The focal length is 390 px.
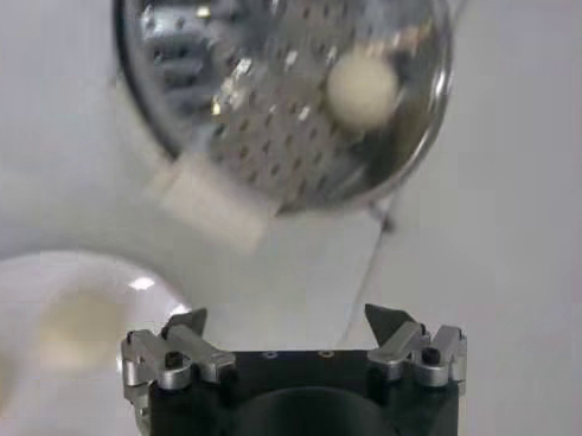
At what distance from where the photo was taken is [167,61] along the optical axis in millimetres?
312

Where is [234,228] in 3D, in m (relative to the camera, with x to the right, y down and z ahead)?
(-0.044, 0.008, 0.298)

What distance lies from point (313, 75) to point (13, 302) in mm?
371

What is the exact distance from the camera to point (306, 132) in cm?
38.1

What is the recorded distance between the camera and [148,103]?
294mm

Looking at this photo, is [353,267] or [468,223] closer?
[468,223]

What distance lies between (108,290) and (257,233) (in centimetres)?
20.9

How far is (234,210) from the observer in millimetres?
295

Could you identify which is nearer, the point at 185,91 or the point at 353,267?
the point at 185,91

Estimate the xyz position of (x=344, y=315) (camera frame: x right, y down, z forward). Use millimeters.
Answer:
(79, 146, 584)

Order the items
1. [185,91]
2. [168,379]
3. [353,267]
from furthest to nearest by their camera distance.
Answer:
[353,267] > [185,91] > [168,379]

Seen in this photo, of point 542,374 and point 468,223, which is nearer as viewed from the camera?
point 542,374

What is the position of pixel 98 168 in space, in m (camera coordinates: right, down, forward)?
(-0.212, -0.054, 0.419)

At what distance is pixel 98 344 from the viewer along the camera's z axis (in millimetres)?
412

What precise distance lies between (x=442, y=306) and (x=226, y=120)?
1.149 ft

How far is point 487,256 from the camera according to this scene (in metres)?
0.48

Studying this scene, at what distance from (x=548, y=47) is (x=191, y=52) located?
48.3 centimetres

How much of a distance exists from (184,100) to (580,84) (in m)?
0.46

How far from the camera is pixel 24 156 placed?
0.38 meters

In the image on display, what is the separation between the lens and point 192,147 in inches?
12.57

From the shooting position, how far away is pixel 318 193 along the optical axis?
1.244ft

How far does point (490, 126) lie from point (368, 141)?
0.26 metres

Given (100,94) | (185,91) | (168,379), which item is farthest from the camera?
(100,94)
